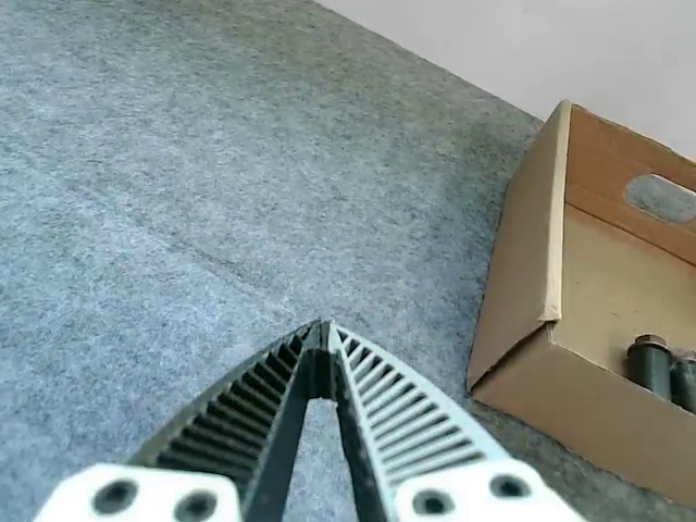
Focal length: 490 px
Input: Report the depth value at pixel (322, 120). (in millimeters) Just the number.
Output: 320
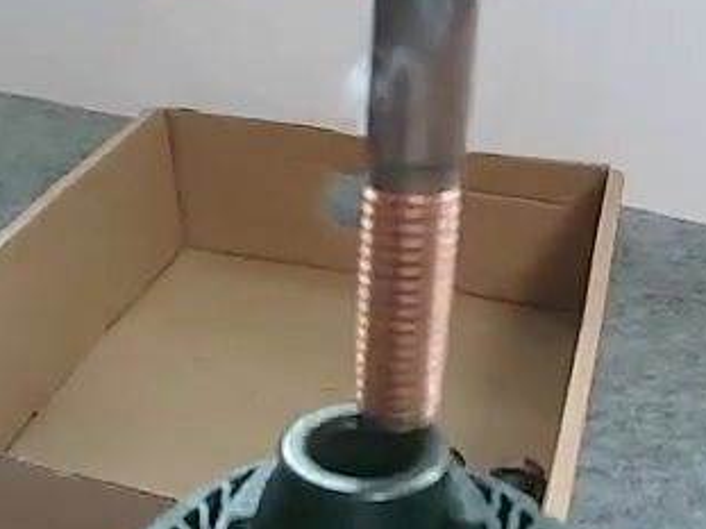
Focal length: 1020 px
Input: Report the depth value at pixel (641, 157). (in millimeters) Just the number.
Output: 449
